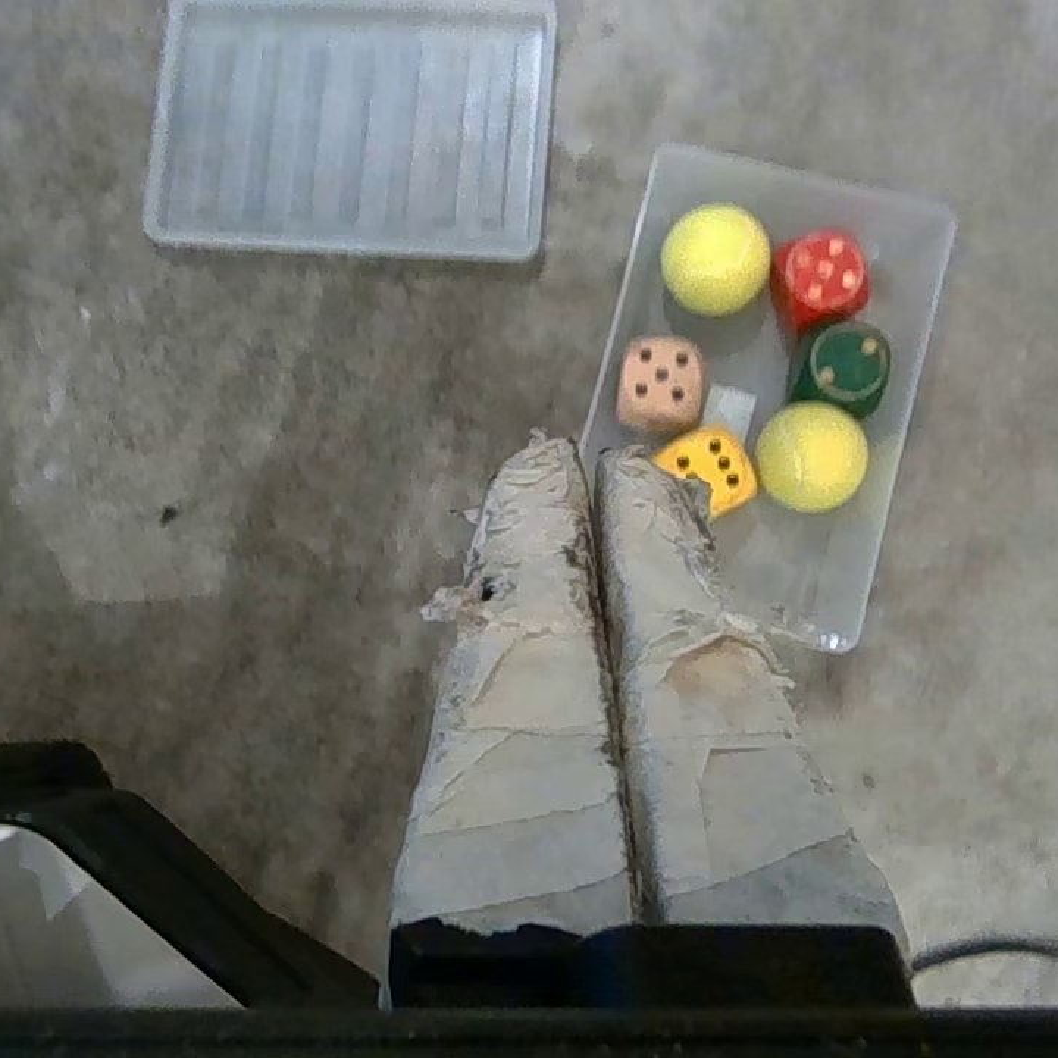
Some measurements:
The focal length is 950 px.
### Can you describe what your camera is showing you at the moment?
My two gripper fingers, wrapped in worn, pale tape, reach over a clear container holding several dice and two yellow balls. Another translucent container or lid sits apart from it, with nothing on it. A dark cable is visible near the edge of the view.

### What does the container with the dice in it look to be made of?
Clear plastic

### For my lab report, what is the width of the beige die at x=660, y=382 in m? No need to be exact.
The beige die at x=660, y=382: about 0.06 meters.

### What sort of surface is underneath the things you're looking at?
They are on a mottled grey floor that looks like concrete.

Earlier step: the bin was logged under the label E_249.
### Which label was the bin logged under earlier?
E_249

